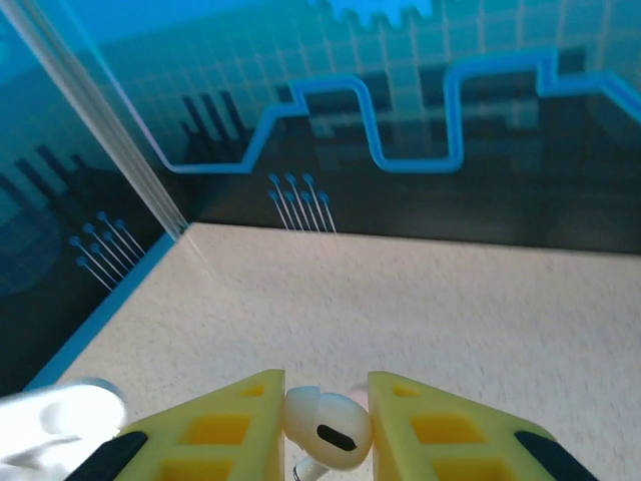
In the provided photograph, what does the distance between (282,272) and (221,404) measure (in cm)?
65.0

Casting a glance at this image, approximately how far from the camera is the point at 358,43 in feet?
1.610

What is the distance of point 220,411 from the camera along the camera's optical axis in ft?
0.233

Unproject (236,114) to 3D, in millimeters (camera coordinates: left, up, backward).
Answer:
(142, 216, -652)

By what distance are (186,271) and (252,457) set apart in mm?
796

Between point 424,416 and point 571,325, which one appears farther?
point 571,325

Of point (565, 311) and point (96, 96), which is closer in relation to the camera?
point (565, 311)

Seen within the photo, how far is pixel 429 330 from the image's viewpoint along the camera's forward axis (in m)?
0.548

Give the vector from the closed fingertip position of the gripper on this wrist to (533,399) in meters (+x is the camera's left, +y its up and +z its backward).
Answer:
(-0.241, -0.143, -0.352)

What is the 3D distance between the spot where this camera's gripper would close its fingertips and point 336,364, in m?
0.477

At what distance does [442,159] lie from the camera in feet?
1.823

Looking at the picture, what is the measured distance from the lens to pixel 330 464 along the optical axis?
0.085 metres

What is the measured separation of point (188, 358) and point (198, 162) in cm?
37.8

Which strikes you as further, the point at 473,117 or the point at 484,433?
the point at 473,117

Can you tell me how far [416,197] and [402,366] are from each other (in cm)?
25.9

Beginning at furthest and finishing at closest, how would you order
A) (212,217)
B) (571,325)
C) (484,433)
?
(212,217)
(571,325)
(484,433)

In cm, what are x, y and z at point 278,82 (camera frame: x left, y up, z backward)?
(6.4, 23.9, -57.8)

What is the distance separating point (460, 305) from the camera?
562mm

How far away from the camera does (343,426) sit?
83 millimetres

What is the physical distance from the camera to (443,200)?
60.5 centimetres

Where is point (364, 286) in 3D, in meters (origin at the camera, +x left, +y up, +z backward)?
(-0.069, -0.068, -0.640)

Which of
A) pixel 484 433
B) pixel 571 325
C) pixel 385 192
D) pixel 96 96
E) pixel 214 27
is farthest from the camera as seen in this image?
pixel 96 96

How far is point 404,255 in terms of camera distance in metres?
0.663

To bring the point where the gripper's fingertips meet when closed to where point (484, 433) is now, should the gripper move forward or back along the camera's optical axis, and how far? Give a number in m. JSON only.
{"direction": "back", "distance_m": 0.030}

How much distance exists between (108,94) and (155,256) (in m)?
0.351

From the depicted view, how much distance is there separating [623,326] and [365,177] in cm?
39.8

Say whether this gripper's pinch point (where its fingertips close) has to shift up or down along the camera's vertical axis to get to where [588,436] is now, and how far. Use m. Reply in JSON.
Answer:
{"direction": "down", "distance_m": 0.166}
